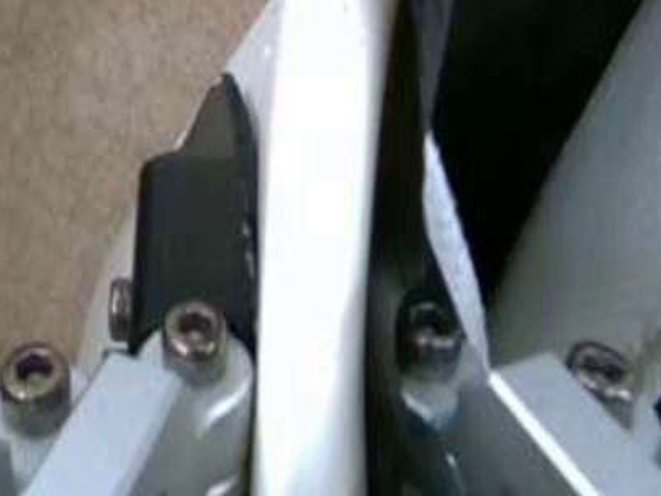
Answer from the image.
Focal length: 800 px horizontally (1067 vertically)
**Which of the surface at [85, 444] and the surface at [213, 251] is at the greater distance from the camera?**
surface at [213, 251]

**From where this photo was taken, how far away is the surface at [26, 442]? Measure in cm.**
8.5

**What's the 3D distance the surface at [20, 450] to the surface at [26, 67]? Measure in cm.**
44.7

